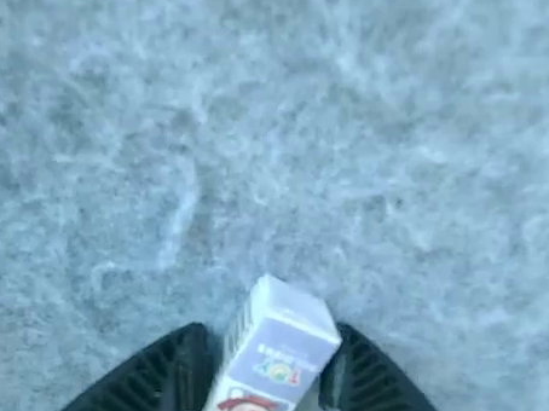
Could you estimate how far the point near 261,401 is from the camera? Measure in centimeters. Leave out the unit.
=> 10.4
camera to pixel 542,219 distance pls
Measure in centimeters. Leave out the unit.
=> 10.9
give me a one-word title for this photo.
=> grasp
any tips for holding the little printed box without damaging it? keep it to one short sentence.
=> grip it gently by its sides so it doesn't get crushed.
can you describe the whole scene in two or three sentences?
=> a small, mostly white box with colorful printing sits between two black gripper fingers at the bottom of the view. behind it is a mottled blue-grey surface that fills the rest of the photo. the image is a bit blurry.
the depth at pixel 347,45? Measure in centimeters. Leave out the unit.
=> 9.7
